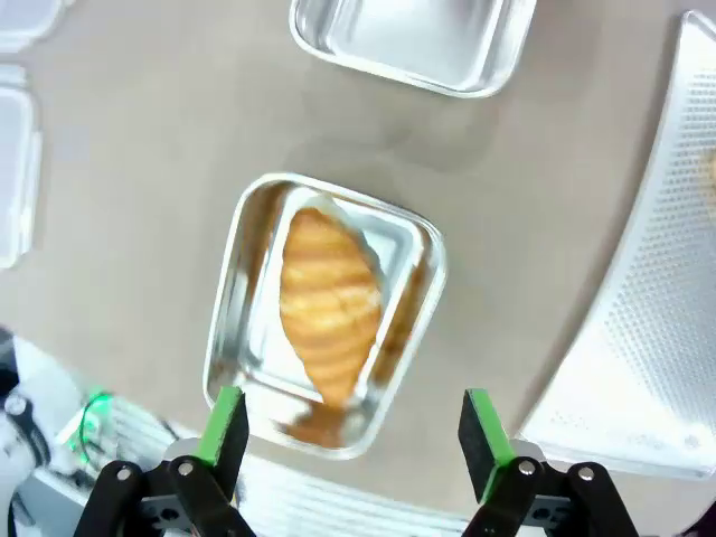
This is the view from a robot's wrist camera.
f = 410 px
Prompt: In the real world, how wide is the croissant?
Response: 6.7 centimetres

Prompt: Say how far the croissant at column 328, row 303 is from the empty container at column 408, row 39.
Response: 18.1 centimetres

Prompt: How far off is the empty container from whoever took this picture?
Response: 23.2 centimetres

